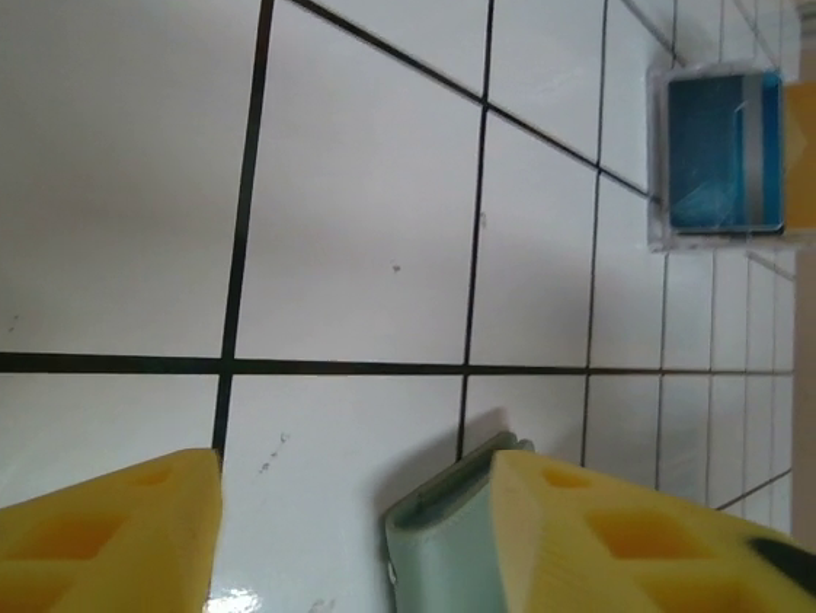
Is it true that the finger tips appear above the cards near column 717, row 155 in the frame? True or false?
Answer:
False.
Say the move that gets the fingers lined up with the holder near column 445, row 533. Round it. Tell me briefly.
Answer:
The move is 1 inch right and 3 inches down.
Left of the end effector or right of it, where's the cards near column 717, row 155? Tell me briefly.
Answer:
Easy: right.
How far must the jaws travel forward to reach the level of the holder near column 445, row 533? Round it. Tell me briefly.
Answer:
Approximately 2 inches.
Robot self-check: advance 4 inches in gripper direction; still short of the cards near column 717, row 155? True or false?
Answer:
true
